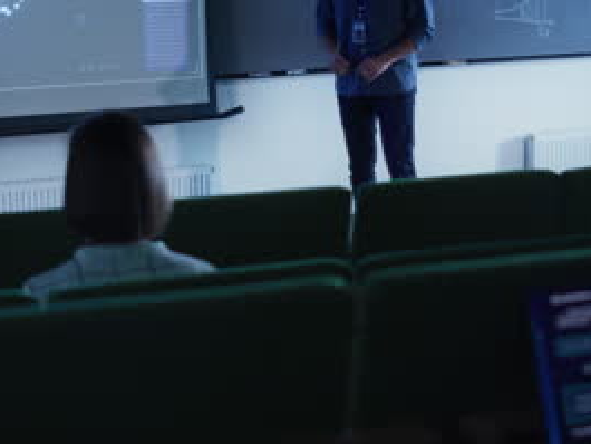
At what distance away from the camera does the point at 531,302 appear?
262cm

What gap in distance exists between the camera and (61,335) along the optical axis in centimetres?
241

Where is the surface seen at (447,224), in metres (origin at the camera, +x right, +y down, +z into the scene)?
(0.41, 0.01, 4.09)

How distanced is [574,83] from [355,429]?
223 inches

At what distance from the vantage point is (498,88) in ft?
25.8

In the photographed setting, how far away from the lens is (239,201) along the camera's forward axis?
3.94m

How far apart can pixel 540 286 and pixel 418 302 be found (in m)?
0.22

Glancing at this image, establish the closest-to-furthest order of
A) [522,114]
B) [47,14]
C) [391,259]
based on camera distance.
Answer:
[391,259] → [47,14] → [522,114]

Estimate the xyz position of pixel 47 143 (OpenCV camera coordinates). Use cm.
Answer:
(-107, -34, 666)

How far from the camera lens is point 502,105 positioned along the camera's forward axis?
7.89m

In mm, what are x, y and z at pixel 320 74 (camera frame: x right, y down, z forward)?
(120, -705, 7334)

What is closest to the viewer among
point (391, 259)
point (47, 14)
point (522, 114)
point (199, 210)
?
point (391, 259)

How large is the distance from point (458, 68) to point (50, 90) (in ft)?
7.29

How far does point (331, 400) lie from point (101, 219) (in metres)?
0.70

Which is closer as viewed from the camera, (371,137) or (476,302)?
(476,302)

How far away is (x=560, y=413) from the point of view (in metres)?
2.52

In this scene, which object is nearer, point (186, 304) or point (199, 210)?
point (186, 304)

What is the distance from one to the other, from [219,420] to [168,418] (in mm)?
98

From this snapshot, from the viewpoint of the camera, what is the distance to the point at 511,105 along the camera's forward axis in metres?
7.92

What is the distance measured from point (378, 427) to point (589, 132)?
18.8 ft

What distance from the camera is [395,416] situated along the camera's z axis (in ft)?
8.89

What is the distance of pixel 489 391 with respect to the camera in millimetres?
2740
